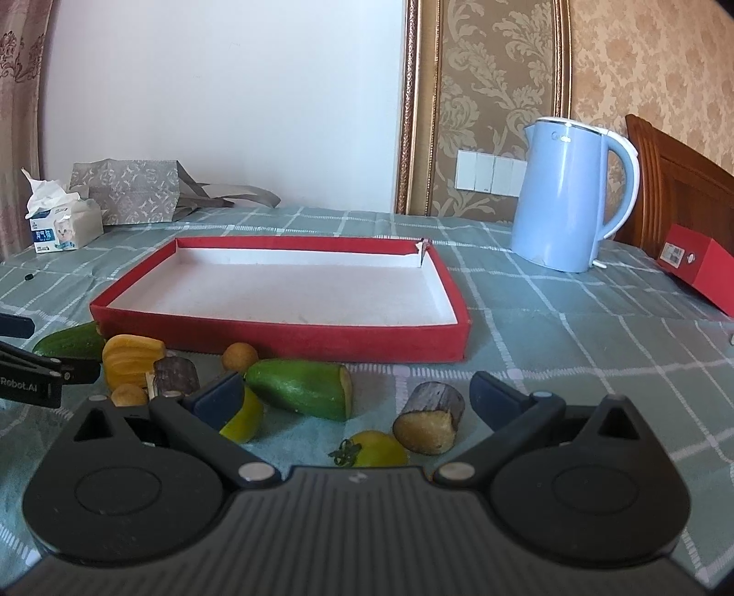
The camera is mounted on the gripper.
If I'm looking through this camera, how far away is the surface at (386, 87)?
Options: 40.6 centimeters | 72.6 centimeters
72.6 centimeters

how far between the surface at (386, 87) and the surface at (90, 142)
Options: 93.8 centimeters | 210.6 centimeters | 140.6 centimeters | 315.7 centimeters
93.8 centimeters

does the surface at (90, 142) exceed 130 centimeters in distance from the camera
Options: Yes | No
No

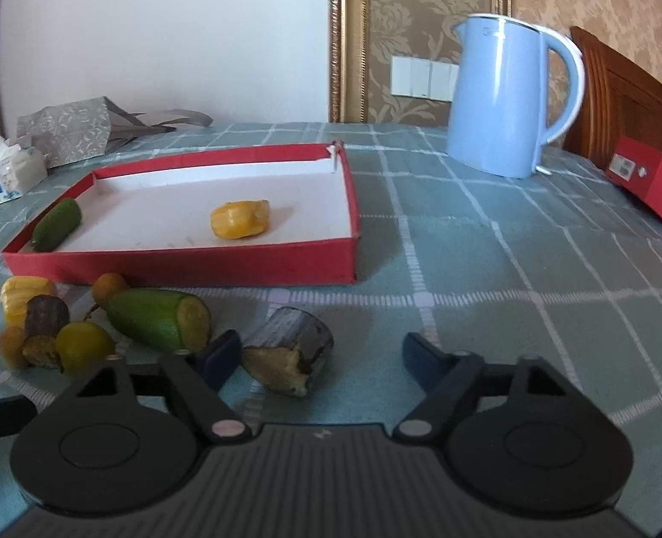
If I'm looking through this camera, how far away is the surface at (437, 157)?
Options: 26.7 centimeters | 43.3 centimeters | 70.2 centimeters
43.3 centimeters

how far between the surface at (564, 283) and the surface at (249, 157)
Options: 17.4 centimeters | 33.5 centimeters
33.5 centimeters

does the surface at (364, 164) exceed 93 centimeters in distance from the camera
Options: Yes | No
No

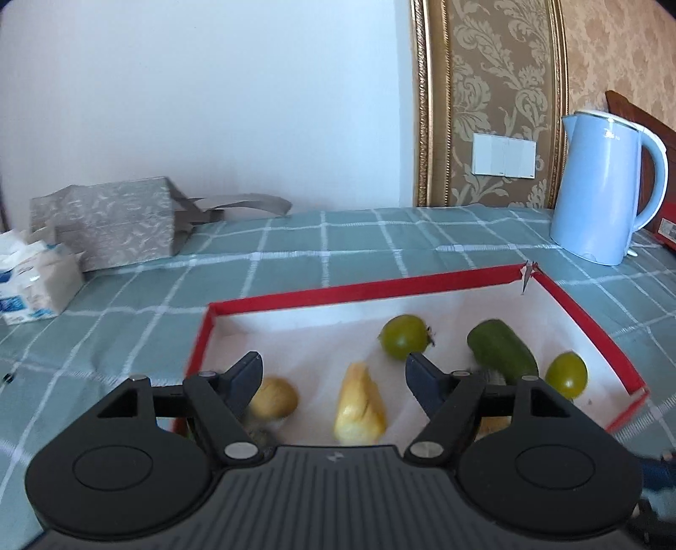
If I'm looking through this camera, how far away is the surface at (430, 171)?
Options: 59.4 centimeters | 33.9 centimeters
59.4 centimeters

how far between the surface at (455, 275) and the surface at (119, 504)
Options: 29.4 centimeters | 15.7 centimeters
29.4 centimeters

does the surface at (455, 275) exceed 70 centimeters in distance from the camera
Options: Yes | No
No

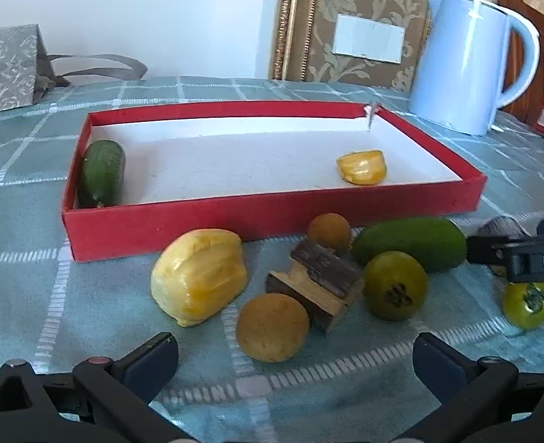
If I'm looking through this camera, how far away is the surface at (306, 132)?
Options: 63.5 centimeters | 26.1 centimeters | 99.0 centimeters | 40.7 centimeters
40.7 centimeters

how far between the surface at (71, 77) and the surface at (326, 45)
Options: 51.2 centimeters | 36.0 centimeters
51.2 centimeters

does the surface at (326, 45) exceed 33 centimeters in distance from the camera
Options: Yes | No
Yes

